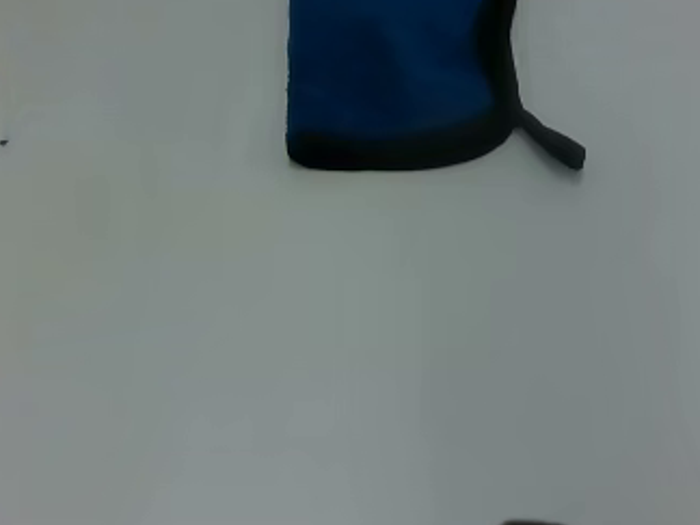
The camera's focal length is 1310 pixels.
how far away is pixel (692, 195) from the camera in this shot 57.1 cm
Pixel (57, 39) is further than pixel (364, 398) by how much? 10.2 cm
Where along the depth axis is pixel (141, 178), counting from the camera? 58.1 cm
